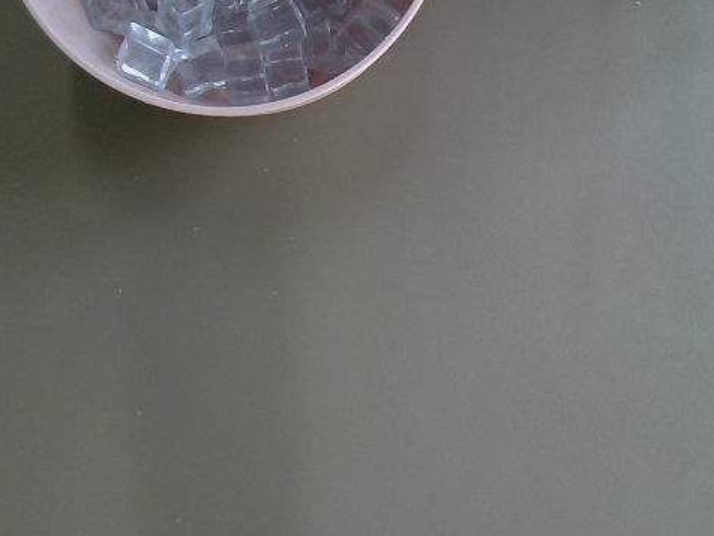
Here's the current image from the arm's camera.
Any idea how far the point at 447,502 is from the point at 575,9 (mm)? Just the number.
295

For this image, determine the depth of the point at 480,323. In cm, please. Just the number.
39.9

